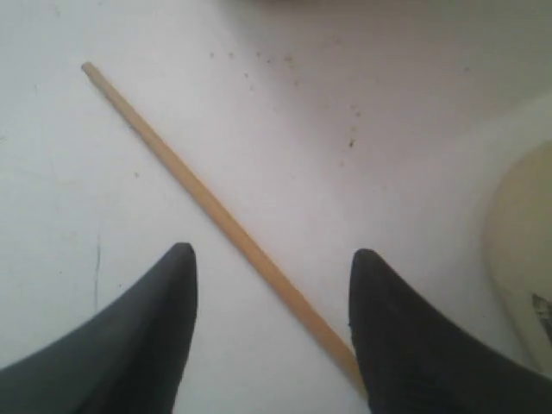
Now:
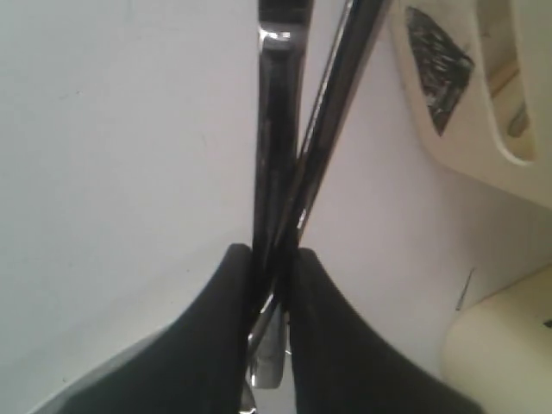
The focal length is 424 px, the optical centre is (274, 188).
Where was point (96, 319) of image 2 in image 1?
out of view
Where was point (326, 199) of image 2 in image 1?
out of view
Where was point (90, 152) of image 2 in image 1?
out of view
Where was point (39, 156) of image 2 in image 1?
out of view
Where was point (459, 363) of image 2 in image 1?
out of view
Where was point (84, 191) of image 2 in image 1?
out of view
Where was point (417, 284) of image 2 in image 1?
out of view
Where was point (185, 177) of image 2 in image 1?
out of view
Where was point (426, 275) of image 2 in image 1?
out of view
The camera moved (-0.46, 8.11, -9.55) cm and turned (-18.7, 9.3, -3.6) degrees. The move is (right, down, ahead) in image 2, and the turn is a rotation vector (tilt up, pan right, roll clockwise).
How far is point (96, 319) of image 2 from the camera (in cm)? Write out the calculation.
In image 1: out of view, so can't triangulate
Depth ≈ 28.3 cm
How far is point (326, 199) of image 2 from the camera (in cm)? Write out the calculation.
In image 1: out of view, so can't triangulate
Depth ≈ 30.5 cm
